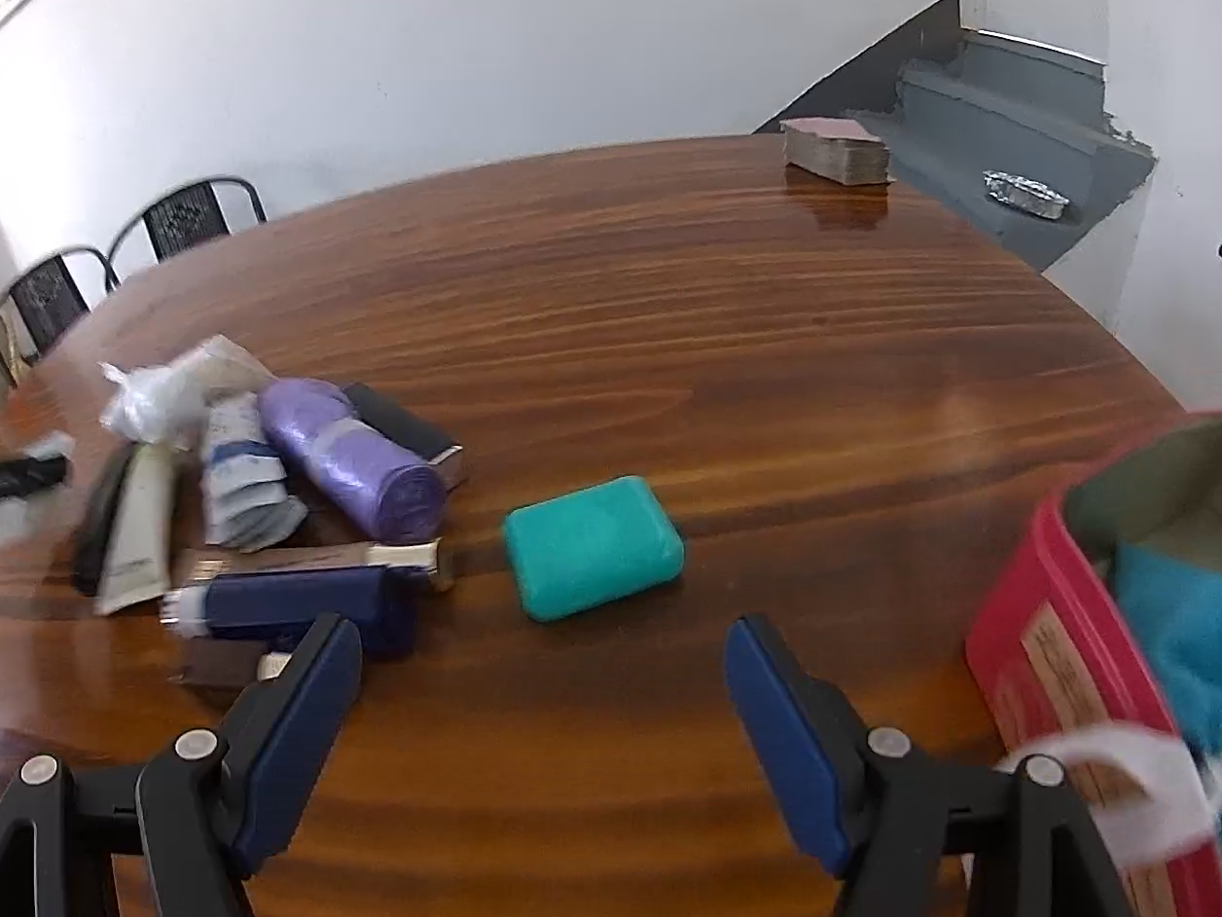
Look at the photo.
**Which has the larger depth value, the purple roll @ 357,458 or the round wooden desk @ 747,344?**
round wooden desk

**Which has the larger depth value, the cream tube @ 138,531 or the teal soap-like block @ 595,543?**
cream tube

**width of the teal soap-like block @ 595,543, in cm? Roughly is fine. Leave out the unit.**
5

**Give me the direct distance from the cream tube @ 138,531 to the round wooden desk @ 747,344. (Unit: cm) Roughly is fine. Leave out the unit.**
30

